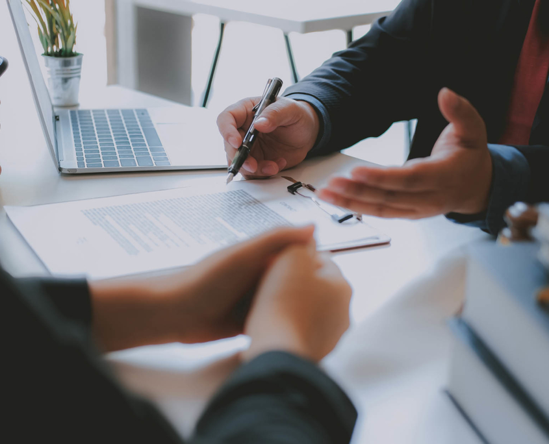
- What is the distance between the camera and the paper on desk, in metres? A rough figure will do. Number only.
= 0.68
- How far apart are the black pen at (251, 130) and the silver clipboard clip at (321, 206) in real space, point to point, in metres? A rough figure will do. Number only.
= 0.12
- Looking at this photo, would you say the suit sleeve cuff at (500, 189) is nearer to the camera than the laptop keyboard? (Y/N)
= Y
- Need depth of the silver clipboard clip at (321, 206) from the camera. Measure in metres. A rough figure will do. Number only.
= 0.73
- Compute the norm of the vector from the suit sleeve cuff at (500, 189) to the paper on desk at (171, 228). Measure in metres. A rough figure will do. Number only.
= 0.28
